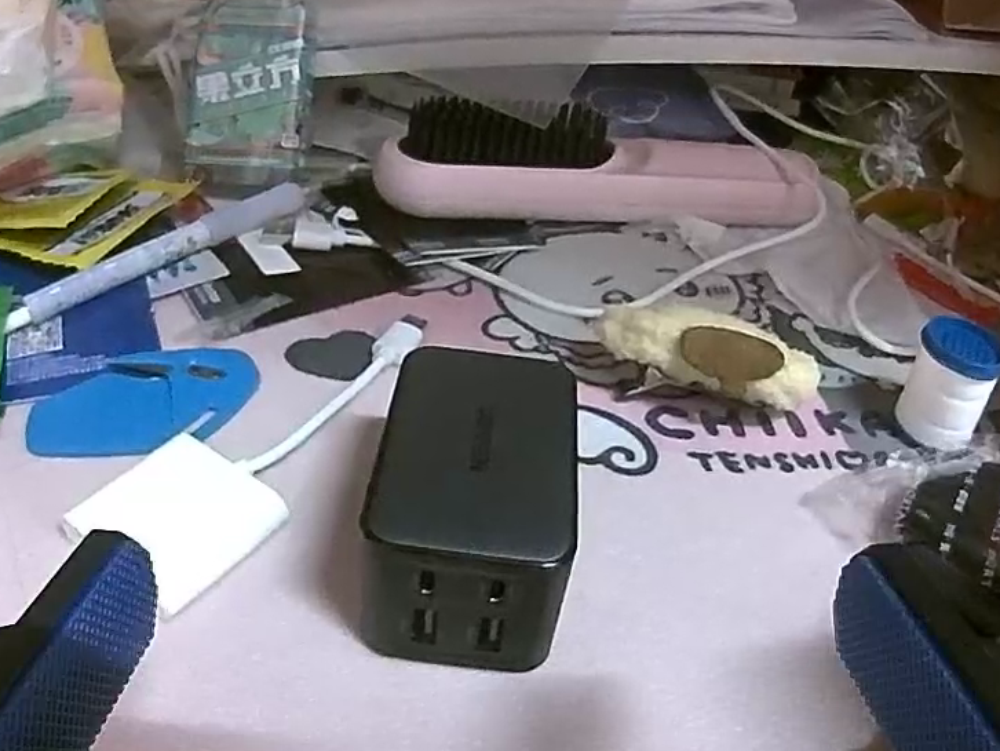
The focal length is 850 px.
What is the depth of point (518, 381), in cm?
19.6
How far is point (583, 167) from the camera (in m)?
0.33
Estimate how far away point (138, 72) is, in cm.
34.2
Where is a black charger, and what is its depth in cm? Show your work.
Position in the image: (474, 485)
Opposite edges: (365, 496), (577, 523)
Apparent size = √((577 - 365)² + (523 - 496)²) = 214 px
Actual size ≈ 4.2 cm
Depth = focal length · actual size / apparent size = 850 · 4.2 / 214 = 16.7 cm
